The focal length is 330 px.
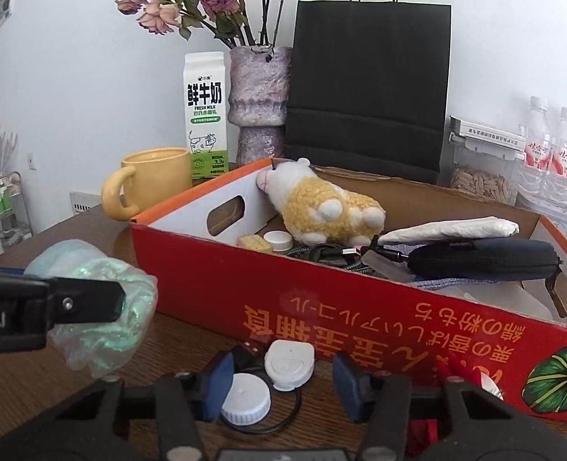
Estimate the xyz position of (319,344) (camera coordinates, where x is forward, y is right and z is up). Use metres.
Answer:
(0.177, 0.020, -0.063)

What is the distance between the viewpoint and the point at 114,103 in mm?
853

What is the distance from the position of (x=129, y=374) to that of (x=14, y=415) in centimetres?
8.6

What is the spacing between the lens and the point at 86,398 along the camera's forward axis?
67 mm

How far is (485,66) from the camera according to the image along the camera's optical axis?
1.465ft

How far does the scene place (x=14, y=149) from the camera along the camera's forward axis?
4.169 ft

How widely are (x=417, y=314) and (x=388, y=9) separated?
1.554ft

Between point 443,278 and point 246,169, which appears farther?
point 246,169

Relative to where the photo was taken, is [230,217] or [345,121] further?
[345,121]

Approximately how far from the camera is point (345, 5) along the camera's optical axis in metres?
0.44

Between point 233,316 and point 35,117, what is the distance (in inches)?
59.01

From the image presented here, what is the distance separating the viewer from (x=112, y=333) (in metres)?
0.13

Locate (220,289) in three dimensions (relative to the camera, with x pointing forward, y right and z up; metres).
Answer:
(0.189, -0.037, -0.034)

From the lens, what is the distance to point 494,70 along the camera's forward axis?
44.0 cm

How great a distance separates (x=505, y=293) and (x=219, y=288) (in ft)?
0.62

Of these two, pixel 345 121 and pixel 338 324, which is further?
pixel 345 121

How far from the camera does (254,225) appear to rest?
1.154 feet

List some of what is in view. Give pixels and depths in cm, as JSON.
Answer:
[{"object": "white cap", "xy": [246, 399], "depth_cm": 15.0}, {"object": "red cardboard box", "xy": [372, 315], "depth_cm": 15.5}, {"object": "plush alpaca", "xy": [323, 207], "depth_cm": 28.4}]
